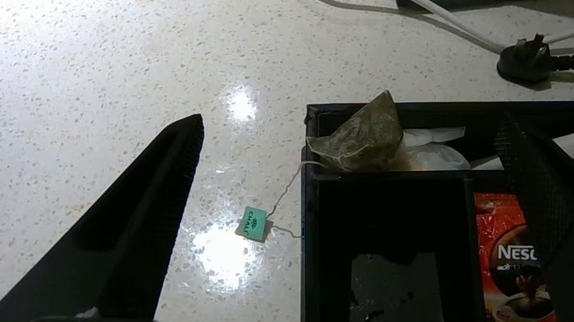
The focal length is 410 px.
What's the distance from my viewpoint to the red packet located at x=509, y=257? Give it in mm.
approximately 217 mm
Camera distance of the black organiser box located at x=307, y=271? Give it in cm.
approximately 19.8 cm
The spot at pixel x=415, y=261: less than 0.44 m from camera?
yes
